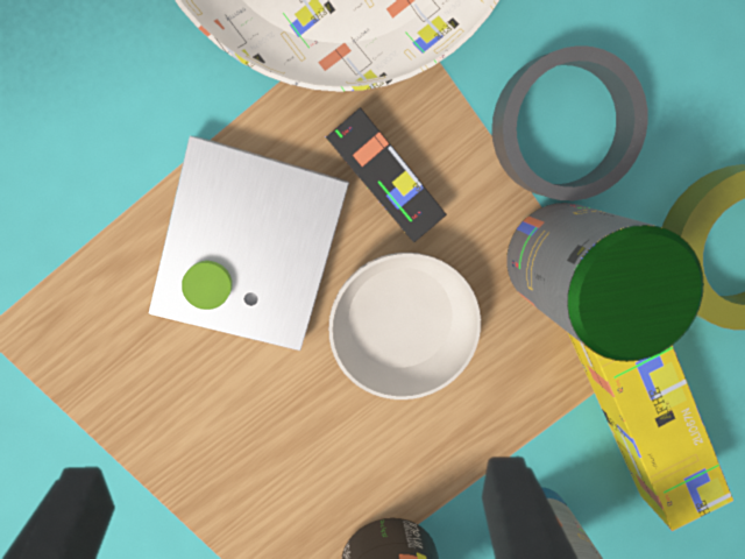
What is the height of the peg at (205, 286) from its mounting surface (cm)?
0.8
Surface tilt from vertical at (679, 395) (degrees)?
90
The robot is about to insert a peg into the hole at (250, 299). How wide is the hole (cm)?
0.9
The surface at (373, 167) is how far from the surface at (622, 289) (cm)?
16.0
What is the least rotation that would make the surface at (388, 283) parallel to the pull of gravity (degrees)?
90
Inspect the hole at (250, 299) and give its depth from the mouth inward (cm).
0.8
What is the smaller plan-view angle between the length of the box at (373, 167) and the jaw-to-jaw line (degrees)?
50
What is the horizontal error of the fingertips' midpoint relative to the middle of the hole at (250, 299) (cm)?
5.9
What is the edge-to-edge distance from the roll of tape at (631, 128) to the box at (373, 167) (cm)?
4.9
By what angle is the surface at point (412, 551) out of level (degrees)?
90
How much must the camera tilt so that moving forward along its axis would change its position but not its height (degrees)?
75
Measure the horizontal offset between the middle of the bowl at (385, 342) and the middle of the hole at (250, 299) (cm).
10.1
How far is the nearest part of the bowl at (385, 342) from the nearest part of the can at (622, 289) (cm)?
3.0
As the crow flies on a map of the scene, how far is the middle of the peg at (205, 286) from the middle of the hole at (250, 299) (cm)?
2.8
